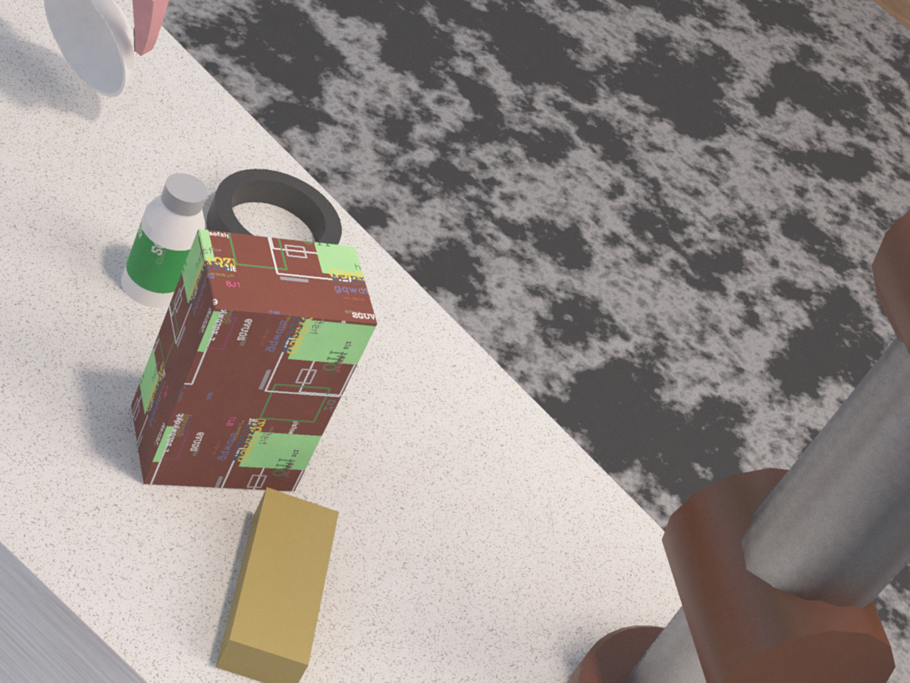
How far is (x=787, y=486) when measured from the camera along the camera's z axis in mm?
1001

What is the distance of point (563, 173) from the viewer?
9.467 feet

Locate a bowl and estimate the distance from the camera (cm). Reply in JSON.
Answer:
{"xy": [94, 42], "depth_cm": 139.2}

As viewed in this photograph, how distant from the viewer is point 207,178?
139.6 cm

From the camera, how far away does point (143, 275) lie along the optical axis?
1.253m

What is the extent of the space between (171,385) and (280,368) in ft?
0.239

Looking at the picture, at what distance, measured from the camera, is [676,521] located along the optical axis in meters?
1.077

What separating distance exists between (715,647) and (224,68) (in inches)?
74.42

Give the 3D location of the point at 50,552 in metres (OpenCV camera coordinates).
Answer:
(-0.250, 0.130, 1.089)

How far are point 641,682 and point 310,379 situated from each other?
285 millimetres

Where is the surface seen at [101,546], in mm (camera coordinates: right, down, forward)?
(-222, 129, 1107)

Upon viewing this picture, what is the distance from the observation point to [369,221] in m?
2.608

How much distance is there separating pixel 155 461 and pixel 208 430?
4.2 centimetres

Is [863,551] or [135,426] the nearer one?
[863,551]

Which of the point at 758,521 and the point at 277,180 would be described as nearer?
the point at 758,521

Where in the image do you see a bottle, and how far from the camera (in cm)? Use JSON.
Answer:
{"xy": [164, 240], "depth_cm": 122.9}

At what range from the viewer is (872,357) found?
2.854 meters

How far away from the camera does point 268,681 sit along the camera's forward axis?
42.53 inches
